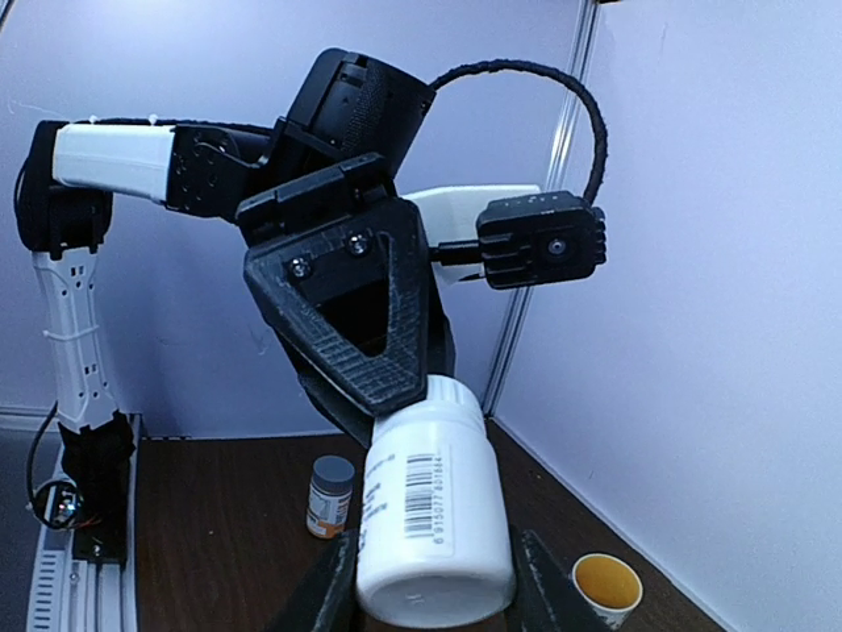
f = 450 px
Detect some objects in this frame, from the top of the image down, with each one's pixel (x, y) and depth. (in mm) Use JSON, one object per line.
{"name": "small bottle with gray lid", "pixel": [332, 481], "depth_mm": 494}
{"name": "white and orange cup", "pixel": [611, 587], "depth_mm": 419}

